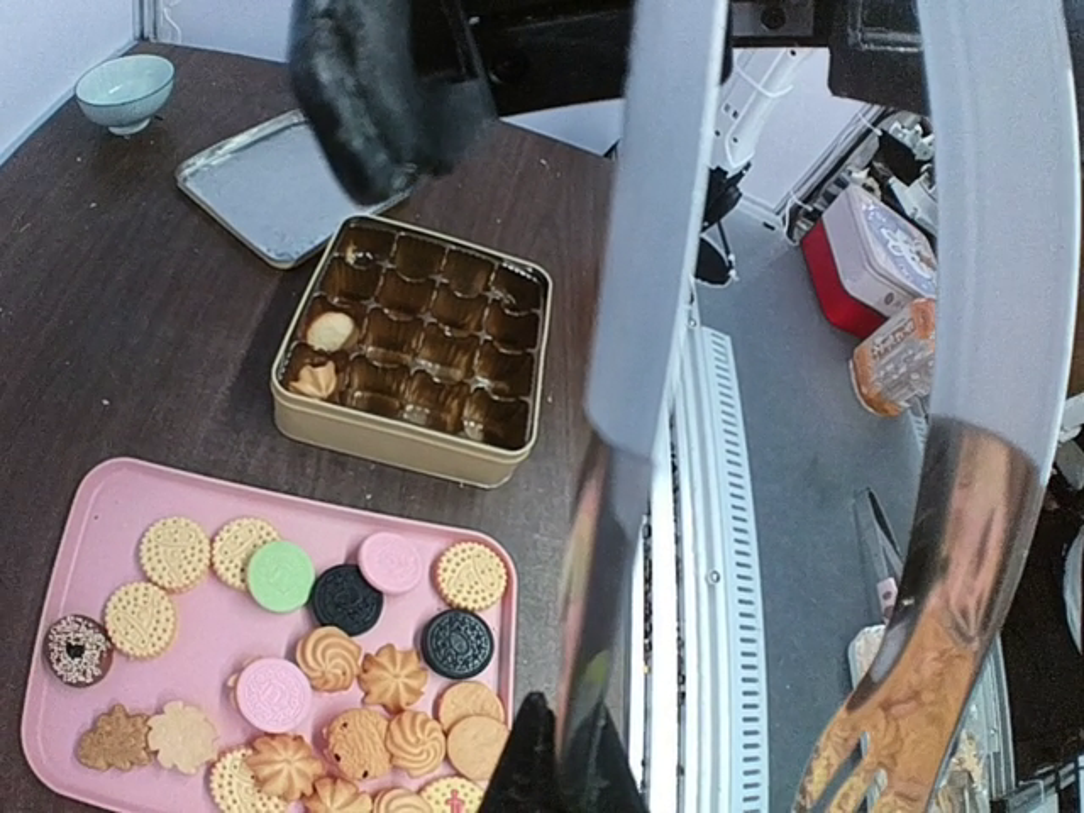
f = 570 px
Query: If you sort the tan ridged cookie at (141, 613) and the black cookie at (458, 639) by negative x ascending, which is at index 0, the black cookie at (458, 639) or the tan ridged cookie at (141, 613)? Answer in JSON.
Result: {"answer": "the black cookie"}
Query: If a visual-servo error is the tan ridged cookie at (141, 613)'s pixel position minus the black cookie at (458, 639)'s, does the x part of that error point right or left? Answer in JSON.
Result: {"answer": "left"}
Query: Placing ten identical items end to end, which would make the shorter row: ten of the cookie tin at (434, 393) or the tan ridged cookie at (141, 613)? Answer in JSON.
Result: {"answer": "the tan ridged cookie"}
